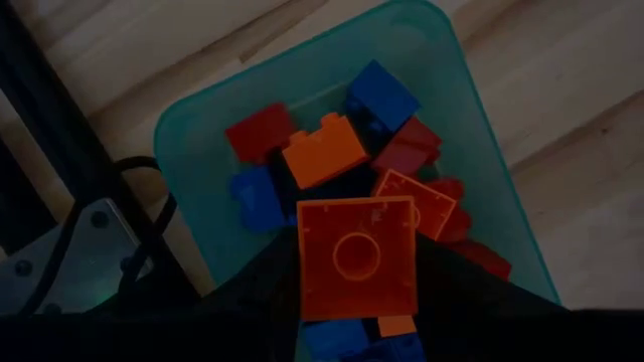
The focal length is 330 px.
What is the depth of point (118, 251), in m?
0.181
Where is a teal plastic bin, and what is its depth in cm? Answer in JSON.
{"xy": [442, 61], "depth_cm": 15.0}
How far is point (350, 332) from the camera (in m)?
0.169
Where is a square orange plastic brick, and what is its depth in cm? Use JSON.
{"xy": [355, 257], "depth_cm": 9.0}
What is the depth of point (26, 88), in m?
0.185
